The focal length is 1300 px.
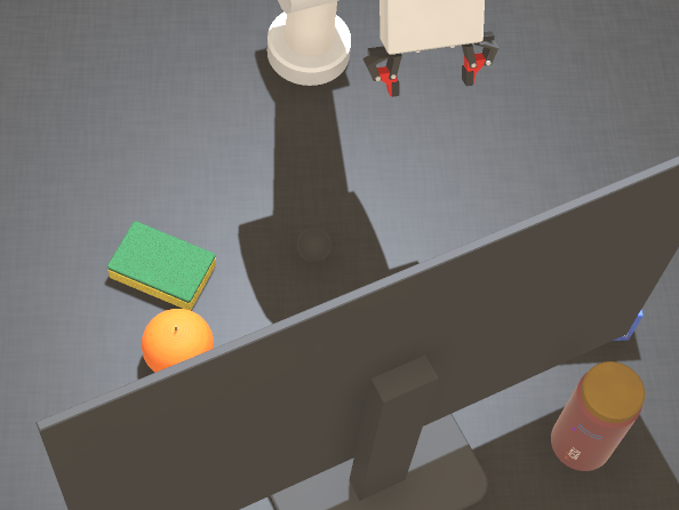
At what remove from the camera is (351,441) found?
4.211ft

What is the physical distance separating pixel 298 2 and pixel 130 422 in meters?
0.676

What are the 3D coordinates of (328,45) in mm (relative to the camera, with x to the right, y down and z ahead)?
(-14, -262, 1622)

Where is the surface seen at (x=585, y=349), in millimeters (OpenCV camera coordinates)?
(265, 101, 1396)

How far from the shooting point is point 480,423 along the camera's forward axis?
56.64 inches

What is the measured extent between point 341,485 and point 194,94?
21.26 inches

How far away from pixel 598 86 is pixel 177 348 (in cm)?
66.4

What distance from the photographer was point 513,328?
4.019 ft

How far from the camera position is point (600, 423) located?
4.274 ft

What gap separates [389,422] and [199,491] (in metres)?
0.185

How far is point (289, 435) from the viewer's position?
1181 mm

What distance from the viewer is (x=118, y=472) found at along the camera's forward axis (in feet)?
3.483

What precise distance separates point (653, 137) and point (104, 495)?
2.894ft

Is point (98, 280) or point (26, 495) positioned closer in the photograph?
point (26, 495)

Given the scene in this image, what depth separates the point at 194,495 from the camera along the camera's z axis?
1199 millimetres

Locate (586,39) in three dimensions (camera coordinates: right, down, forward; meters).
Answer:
(0.326, -0.284, 1.712)

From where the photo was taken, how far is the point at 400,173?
5.221 ft

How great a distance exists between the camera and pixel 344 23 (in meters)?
1.657

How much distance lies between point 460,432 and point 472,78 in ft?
1.310
